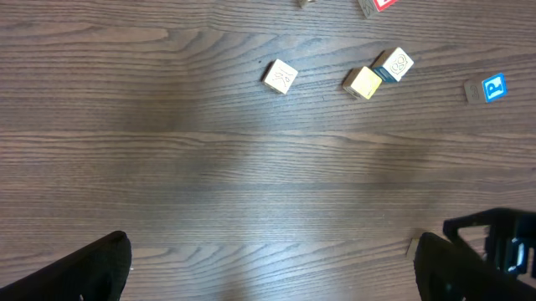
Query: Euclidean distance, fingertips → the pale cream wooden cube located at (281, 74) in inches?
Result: about 9.9 inches
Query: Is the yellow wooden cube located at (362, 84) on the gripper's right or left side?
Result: right
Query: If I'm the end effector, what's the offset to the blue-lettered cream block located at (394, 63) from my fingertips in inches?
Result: right: 6.0 inches, up: 0.9 inches, forward: 10.6 inches
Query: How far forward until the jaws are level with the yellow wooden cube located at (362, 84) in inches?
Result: about 10.2 inches
